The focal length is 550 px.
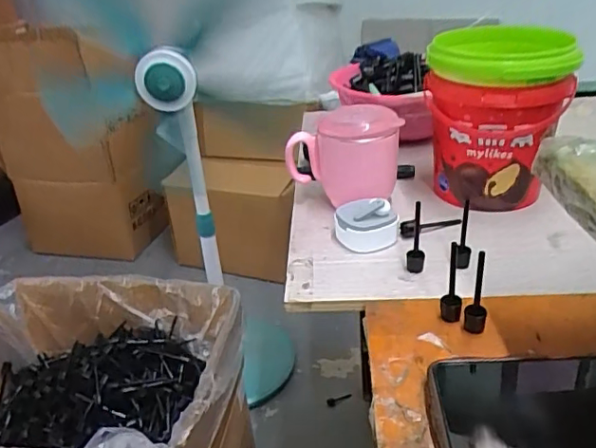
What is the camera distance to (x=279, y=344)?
1505mm

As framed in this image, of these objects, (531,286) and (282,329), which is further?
(282,329)

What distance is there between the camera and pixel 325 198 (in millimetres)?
588

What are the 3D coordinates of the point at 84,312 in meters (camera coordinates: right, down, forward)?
(-0.387, 0.161, 0.995)

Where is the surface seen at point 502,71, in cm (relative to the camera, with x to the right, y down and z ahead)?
(17.4, -12.9, 46.5)

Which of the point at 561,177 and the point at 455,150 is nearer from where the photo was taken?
the point at 561,177

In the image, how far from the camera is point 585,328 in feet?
1.231

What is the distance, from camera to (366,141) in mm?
510

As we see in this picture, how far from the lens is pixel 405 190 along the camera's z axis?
2.030ft

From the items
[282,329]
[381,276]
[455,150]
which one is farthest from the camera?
[282,329]

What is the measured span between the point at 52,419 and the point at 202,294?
29.7 centimetres

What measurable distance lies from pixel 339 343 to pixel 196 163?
0.654 meters

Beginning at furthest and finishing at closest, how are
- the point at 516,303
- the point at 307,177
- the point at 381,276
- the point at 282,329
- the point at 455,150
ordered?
the point at 282,329
the point at 307,177
the point at 455,150
the point at 381,276
the point at 516,303

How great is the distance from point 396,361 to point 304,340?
1.160 metres

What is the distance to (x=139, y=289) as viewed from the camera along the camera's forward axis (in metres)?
0.956

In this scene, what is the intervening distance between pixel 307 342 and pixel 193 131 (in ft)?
2.351

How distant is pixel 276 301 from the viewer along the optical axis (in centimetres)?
157.1

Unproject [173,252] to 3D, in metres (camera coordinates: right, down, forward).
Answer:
(-0.432, 0.097, 1.898)

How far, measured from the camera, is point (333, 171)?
584mm

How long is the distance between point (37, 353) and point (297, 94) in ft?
3.546

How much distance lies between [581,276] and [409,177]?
0.733ft

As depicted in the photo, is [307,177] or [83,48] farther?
[83,48]

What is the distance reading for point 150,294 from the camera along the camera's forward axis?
95.2 cm
